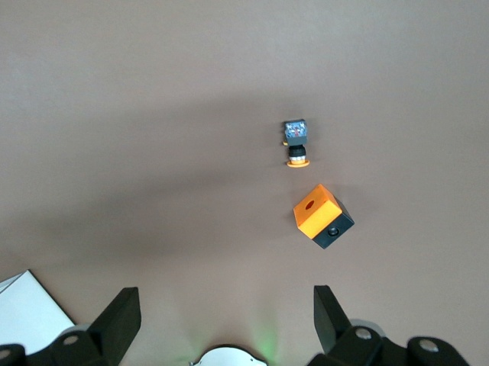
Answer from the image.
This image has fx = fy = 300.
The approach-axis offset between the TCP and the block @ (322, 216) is 31.9 centimetres.
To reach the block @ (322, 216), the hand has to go right.
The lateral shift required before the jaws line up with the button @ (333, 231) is 16.1 centimetres right.
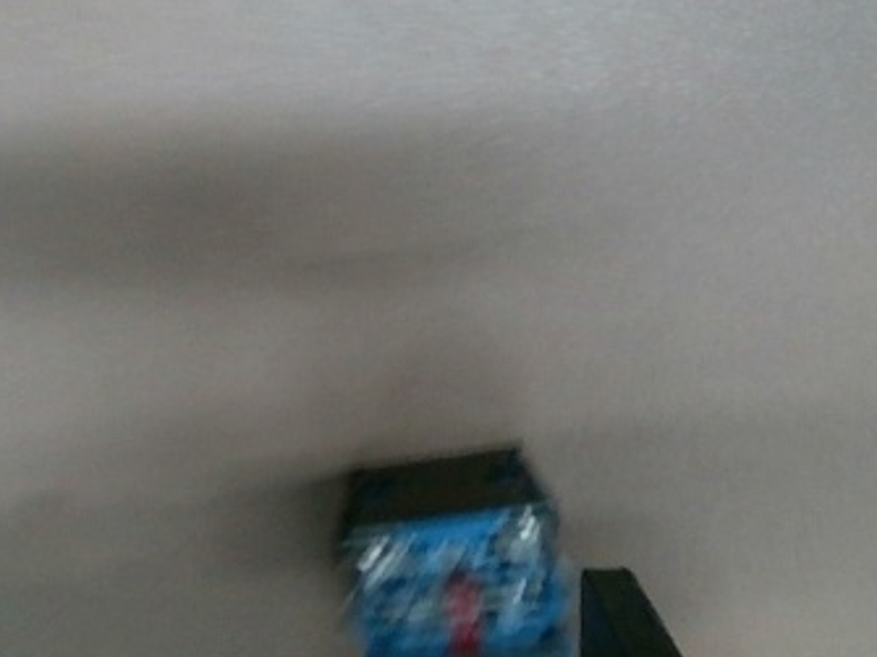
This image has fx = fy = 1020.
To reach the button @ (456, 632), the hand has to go right.
